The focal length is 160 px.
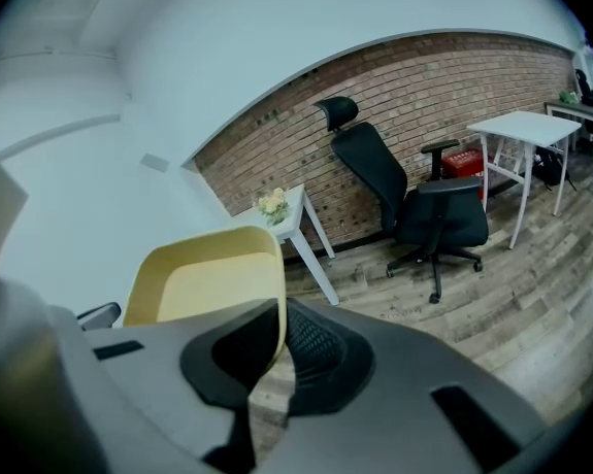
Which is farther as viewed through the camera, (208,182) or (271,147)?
(208,182)

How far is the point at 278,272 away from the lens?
0.116 m

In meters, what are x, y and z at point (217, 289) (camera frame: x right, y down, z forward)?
(-0.083, 0.056, 0.150)

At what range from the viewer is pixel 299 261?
168.0cm

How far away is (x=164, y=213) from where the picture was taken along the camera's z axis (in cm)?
94.3

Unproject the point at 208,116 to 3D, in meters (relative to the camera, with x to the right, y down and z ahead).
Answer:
(-0.614, -0.846, 0.827)

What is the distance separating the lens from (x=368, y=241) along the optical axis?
55.06 inches

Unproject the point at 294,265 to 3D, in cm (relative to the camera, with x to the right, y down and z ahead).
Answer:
(-2.1, 30.9, 169.0)

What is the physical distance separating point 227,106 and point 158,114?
2.333ft

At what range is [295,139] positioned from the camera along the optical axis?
99.6 centimetres

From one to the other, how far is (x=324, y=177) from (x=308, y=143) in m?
0.278

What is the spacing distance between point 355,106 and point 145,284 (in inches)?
45.72

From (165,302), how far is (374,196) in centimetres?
133.6

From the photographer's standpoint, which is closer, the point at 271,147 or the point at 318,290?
the point at 271,147

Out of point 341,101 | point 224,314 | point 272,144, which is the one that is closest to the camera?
point 224,314

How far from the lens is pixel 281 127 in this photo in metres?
0.955

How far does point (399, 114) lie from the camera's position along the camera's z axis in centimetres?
77.7

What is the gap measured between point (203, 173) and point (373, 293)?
1.742 m

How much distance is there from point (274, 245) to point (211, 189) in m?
1.508

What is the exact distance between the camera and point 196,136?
91.6cm

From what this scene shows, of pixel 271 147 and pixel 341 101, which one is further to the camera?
pixel 271 147

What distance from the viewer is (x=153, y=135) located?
33.60 inches

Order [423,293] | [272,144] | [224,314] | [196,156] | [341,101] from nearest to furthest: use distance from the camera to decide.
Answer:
[224,314]
[341,101]
[423,293]
[272,144]
[196,156]
